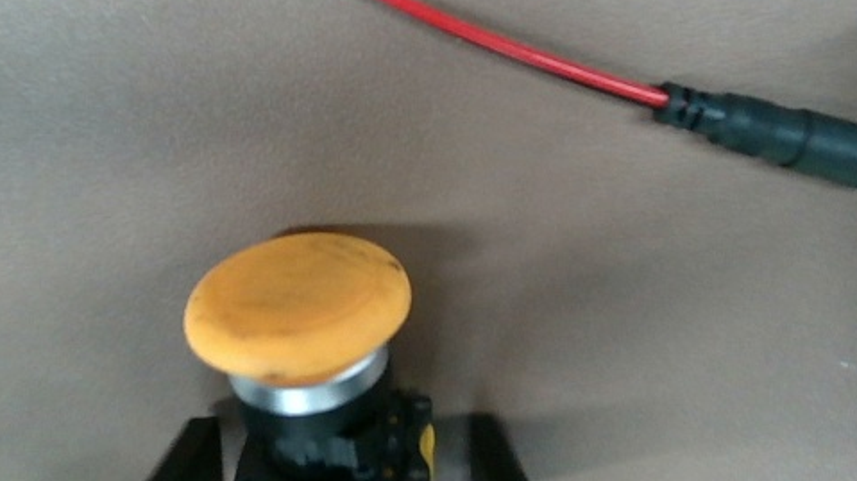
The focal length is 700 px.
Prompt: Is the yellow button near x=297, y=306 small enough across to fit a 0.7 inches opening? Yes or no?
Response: No

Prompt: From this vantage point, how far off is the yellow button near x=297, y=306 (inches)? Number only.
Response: 4.4

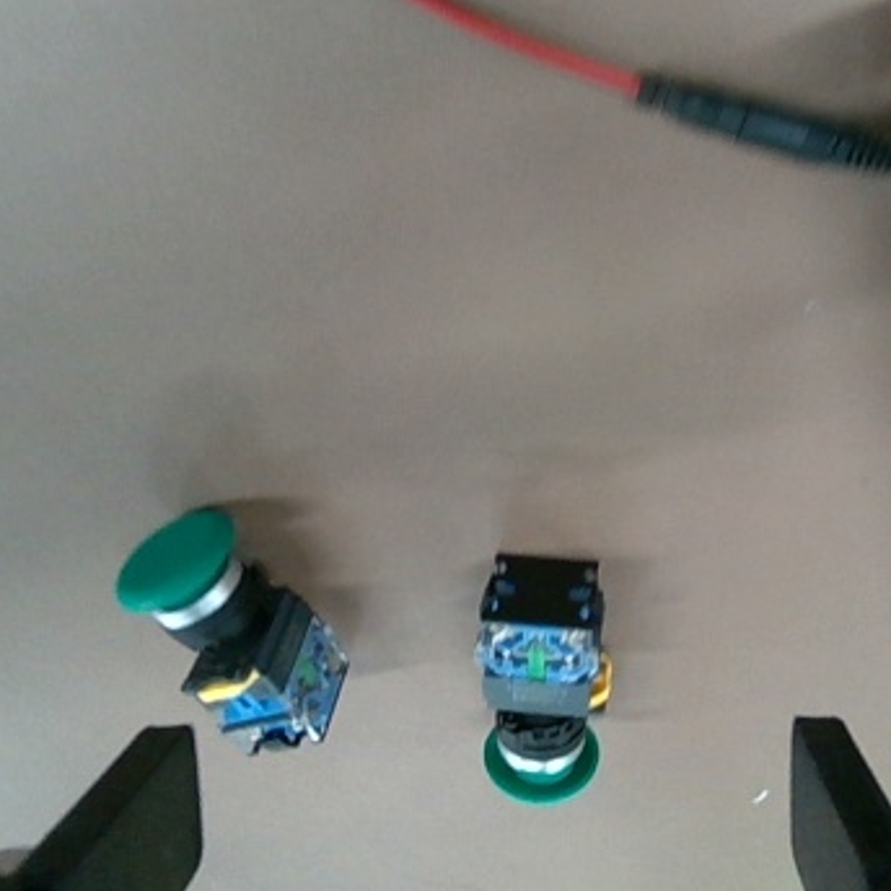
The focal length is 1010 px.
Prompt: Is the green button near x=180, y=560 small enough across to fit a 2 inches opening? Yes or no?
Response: Yes

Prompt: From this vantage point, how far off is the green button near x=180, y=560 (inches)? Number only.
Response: 11.7

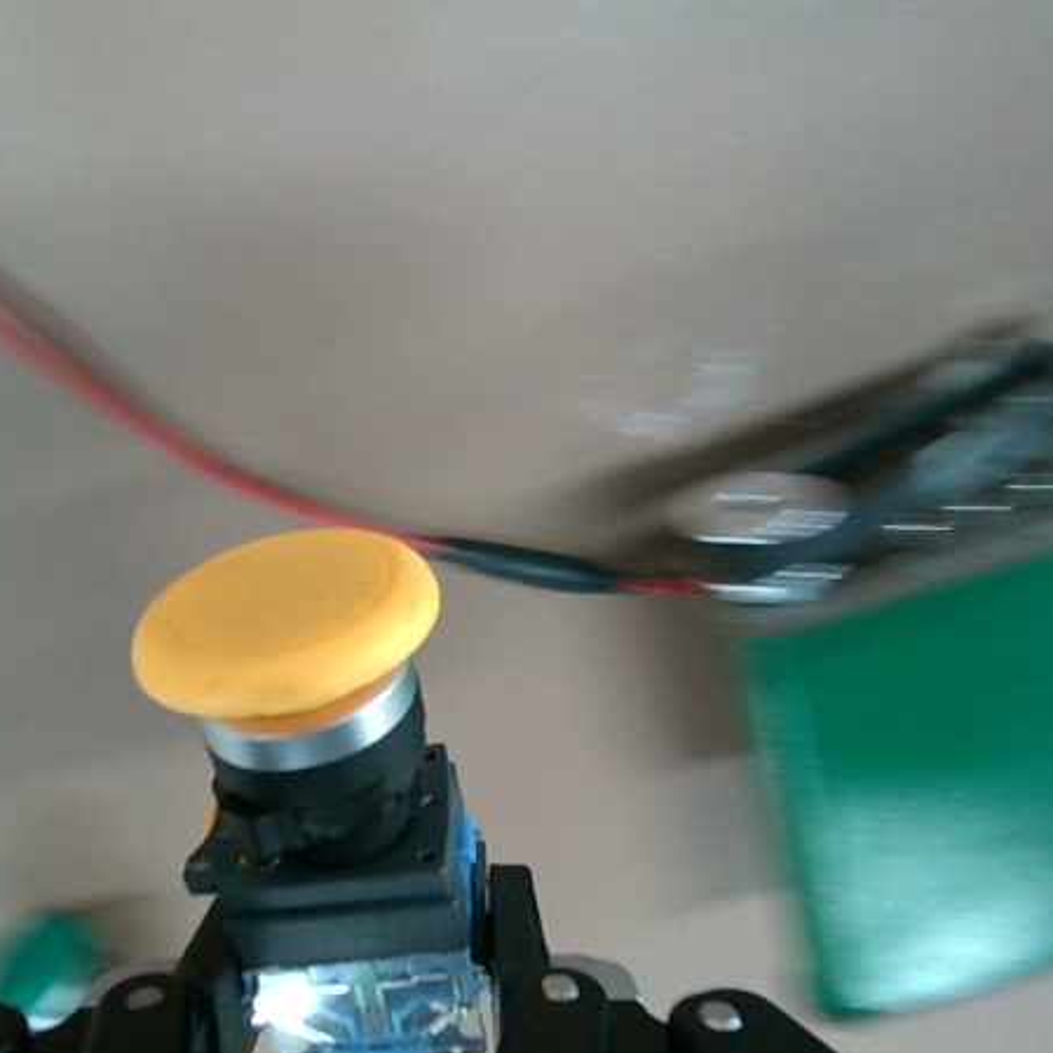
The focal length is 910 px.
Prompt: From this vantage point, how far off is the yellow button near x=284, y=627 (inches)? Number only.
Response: 4.2

